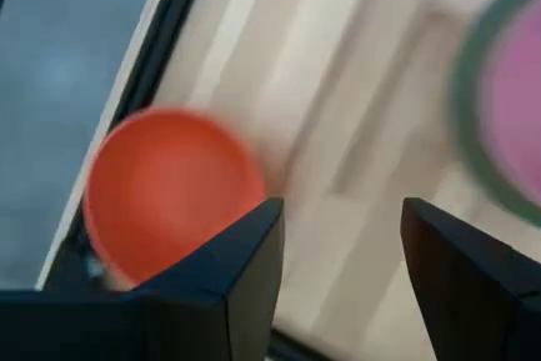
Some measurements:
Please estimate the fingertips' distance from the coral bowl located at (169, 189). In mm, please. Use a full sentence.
The gap from the gripper tips to the coral bowl located at (169, 189) is around 295 millimetres.
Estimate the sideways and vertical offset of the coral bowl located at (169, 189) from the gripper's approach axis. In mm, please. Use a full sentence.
The sideways and vertical offset from the gripper's axis to the coral bowl located at (169, 189) is 134 millimetres to the left and 105 millimetres down.
